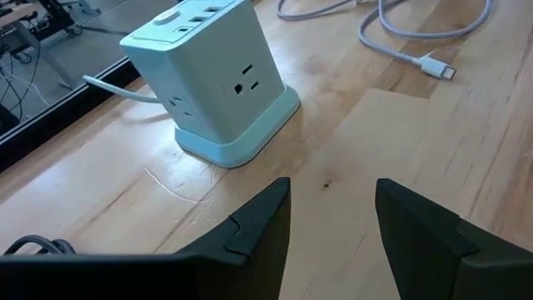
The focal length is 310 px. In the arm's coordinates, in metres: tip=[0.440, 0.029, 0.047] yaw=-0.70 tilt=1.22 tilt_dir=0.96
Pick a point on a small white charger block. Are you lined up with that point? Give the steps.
Small white charger block: at (197, 51)
Going straight down, the gripper lands at: (357, 263)
Offset right in the picture ≈ -0.064 m
Offset up in the picture ≈ 0.089 m
Picture right, in the arm's axes = (cos(yaw), sin(yaw)) = (cos(-0.70), sin(-0.70)) = (0.765, -0.644)
Picture up, in the arm's axes = (-sin(yaw), cos(yaw)) = (0.644, 0.765)
Move = offset right × picture right + offset up × picture up = -0.064 × (0.765, -0.644) + 0.089 × (0.644, 0.765) = (0.008, 0.109) m
New position = tip + move = (0.440, 0.029) + (0.008, 0.109) = (0.448, 0.138) m
Length of the move = √(0.008² + 0.109²) = 0.109 m
Lined up (within 0.02 m)? 0.109 ≥ 0.02, so no
